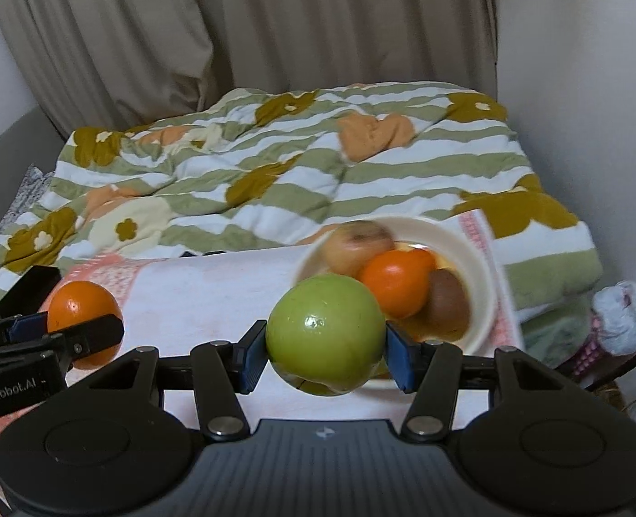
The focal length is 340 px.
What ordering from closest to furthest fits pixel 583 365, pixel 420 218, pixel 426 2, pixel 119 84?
pixel 420 218 → pixel 583 365 → pixel 426 2 → pixel 119 84

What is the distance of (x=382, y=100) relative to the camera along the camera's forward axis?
3.443ft

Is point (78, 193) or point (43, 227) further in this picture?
point (78, 193)

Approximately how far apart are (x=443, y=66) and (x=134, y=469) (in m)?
1.559

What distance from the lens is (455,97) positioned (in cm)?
96.2

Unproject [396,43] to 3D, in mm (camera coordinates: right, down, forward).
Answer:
(318, -875, 1162)

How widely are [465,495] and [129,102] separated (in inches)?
65.89

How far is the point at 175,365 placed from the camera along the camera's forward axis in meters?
0.093

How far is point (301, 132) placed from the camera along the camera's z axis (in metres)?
0.982

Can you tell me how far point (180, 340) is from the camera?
1.187 ft

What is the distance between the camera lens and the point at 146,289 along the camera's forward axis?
0.428m

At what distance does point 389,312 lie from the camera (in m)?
0.270

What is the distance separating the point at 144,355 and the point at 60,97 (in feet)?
6.215

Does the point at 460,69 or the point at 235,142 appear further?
the point at 460,69

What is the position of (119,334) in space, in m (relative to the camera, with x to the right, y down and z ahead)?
(-0.106, 0.041, 0.155)

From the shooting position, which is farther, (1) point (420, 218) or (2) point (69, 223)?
(2) point (69, 223)

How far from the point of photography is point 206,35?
1053 mm

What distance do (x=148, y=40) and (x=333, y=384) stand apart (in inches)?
58.94

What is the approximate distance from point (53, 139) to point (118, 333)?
1862mm

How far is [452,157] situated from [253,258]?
1.921ft

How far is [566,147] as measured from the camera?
72.2cm

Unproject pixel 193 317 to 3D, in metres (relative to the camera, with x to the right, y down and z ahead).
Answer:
(-0.148, 0.070, 0.382)

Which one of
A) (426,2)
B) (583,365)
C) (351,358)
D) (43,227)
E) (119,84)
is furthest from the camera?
(119,84)
